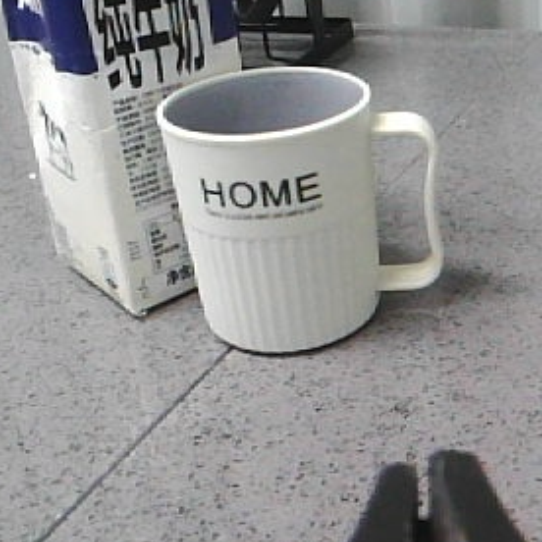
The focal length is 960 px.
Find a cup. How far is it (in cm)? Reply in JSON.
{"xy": [268, 146], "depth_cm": 34.6}
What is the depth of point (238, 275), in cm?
37.7
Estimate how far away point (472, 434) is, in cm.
34.4
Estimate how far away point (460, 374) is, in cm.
37.6
